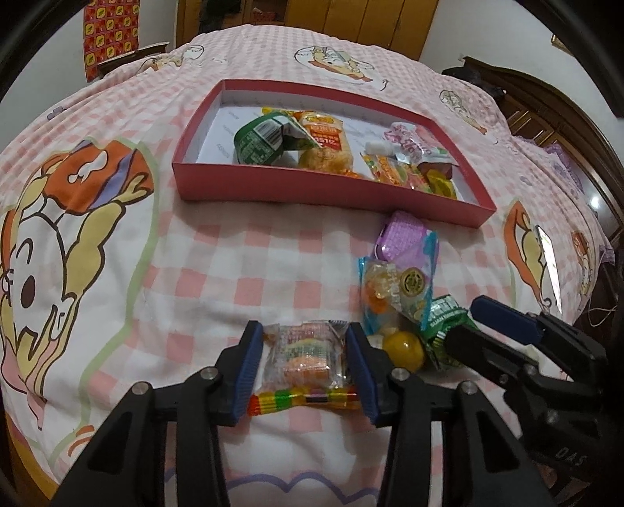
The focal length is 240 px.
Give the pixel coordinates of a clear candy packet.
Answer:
[307, 357]

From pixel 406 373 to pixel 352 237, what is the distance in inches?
4.07

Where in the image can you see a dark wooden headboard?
[546, 109]

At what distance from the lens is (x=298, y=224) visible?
15.7 cm

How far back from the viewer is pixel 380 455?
0.286 ft

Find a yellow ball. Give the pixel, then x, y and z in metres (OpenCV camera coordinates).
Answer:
(403, 347), at (0.056, 0.044, 0.118)

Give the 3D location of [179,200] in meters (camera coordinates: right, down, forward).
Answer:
(-0.084, -0.046, 0.144)

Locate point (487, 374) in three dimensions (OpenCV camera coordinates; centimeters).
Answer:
(8.5, 4.9, 7.6)

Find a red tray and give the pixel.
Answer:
(323, 189)

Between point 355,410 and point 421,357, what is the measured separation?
0.155 feet

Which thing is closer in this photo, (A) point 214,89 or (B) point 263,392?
(B) point 263,392

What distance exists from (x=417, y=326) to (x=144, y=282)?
0.159 metres

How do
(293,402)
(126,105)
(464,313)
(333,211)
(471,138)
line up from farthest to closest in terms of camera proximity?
(471,138) > (126,105) > (333,211) > (464,313) > (293,402)

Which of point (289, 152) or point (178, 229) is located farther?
point (289, 152)

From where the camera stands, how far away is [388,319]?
12.8 centimetres

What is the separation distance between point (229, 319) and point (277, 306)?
0.028 metres

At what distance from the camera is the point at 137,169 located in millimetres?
148

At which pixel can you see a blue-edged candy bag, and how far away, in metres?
(397, 288), 0.118 metres

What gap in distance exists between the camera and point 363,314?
0.448 ft

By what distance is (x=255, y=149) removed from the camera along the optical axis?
14.5 cm

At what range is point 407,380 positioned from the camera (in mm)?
70

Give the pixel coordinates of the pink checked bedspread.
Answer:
(233, 273)

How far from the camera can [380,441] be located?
0.303 feet
